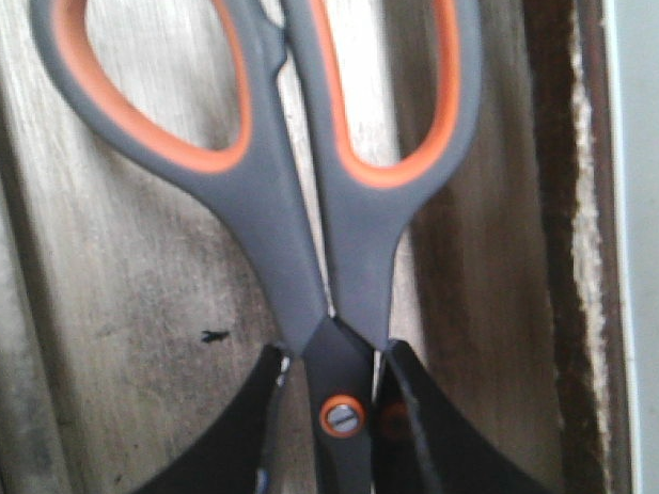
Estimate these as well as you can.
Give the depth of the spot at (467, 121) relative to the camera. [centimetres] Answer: 9.5
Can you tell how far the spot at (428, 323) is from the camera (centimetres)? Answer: 21.8
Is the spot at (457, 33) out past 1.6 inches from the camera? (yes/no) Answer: Yes
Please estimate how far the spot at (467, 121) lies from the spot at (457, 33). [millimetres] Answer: 15
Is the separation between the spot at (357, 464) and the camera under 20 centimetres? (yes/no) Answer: Yes
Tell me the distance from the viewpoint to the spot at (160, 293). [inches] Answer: 6.1
